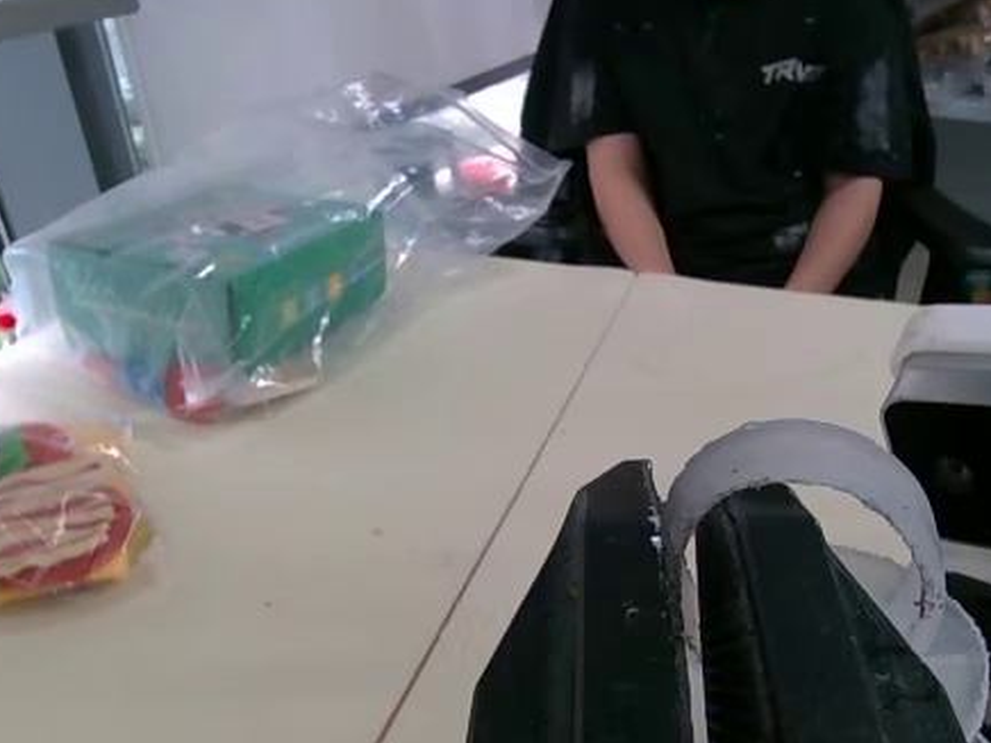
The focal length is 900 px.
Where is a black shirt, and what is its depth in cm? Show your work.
Location: (753, 89)
Edge pixels: (558, 119), (906, 100)
Size in pixels = √((906 - 558)² + (119 - 100)²) = 349 px
True size ≈ 42.9 cm
Depth = focal length × true size / size in pixels = 900 × 42.9 / 349 = 110.6 cm
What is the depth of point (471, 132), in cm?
72.4
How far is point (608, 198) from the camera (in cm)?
114.2
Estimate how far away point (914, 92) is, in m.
1.138
